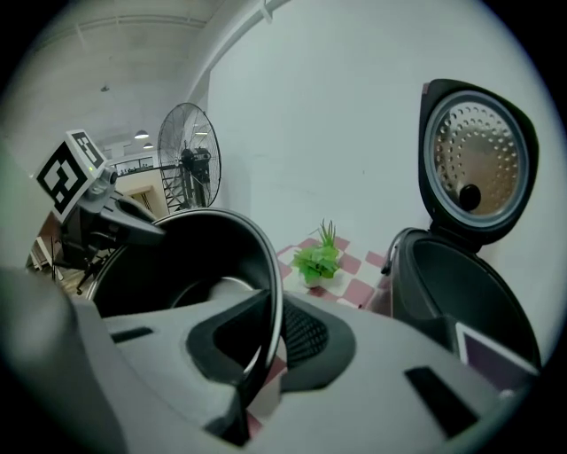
[INFO] distance from camera to the spot at (x=342, y=122): 36.6 cm.
[INFO] far object the spot at (x=292, y=270) vs the spot at (x=358, y=183): The spot at (x=358, y=183).
[INFO] Distance (the spot at (x=342, y=122), the spot at (x=294, y=138)): 21.8 cm.
[INFO] range to the spot at (x=294, y=138): 52.3 cm.
